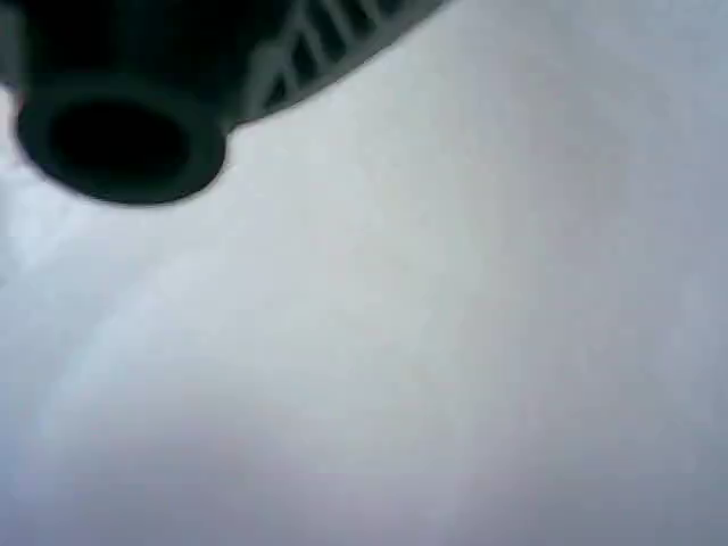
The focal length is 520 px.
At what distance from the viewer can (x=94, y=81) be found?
6.63 inches

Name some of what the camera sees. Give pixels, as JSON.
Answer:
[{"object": "black sleeve", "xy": [120, 141]}]
